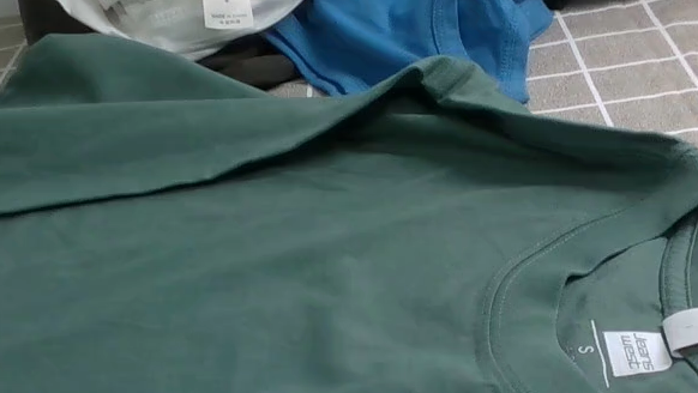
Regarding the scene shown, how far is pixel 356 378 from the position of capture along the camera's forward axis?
0.375 meters

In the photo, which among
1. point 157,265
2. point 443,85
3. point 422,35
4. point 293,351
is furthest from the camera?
point 422,35

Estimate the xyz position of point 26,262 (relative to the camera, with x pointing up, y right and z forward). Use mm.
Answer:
(-30, -144, 487)

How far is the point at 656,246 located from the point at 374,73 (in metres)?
0.228

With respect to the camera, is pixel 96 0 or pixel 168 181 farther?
pixel 96 0

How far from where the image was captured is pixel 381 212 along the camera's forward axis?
1.577ft

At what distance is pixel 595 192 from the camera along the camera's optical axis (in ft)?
1.521

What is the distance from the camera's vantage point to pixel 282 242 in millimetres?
471

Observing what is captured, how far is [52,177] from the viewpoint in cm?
54.4

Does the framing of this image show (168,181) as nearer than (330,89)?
Yes

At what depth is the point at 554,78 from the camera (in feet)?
1.891

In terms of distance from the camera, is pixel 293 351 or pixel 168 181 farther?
pixel 168 181

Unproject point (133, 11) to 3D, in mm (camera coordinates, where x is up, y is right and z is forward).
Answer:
(104, -121, 621)

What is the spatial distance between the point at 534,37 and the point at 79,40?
0.835 ft

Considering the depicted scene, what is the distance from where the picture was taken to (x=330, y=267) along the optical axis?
44.6 cm

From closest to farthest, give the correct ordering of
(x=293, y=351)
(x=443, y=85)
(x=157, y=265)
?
(x=293, y=351) → (x=157, y=265) → (x=443, y=85)

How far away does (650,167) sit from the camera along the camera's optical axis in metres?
0.455

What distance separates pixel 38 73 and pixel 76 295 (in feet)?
0.677

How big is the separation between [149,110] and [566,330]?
0.857 feet

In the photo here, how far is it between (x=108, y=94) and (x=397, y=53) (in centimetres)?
15.7

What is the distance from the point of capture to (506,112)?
48.7 centimetres

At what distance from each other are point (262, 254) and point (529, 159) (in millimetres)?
128

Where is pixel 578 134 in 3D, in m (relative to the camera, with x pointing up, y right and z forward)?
(0.027, 0.100, 0.473)
